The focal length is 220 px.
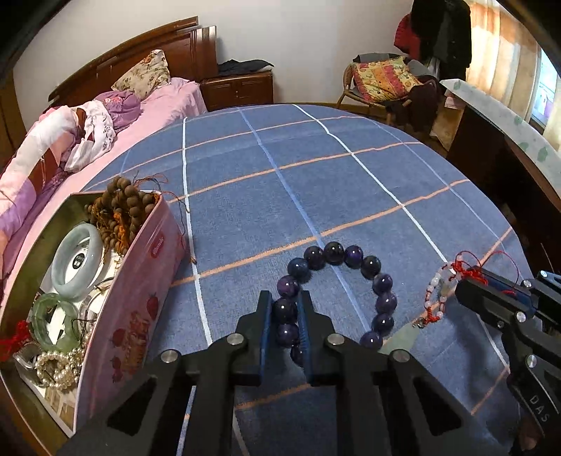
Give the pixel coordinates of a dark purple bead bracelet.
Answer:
(351, 256)

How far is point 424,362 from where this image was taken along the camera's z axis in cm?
9.8

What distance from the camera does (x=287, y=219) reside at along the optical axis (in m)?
0.168

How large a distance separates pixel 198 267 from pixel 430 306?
6.53 inches

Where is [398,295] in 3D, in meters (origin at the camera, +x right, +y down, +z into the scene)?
(0.078, 0.036, 0.128)

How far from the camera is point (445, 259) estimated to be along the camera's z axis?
0.141 metres

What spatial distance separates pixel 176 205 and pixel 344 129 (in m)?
0.229

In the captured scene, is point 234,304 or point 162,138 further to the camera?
point 162,138

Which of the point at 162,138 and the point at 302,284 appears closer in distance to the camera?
the point at 302,284

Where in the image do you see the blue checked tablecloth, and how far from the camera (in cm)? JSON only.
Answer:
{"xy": [281, 168], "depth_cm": 20.5}

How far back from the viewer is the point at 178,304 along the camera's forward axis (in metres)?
0.126

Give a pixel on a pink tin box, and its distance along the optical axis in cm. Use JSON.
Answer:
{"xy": [130, 309], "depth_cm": 9.3}

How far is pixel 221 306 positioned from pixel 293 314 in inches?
1.80

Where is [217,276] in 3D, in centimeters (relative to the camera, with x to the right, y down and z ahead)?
(-4.4, 2.2, 14.0)

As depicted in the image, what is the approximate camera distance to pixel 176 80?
1.093 m

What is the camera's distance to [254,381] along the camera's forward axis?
65 millimetres

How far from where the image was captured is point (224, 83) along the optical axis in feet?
3.920

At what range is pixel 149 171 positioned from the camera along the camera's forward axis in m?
0.210

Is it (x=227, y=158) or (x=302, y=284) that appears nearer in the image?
(x=302, y=284)

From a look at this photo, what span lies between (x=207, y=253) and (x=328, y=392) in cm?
12.2
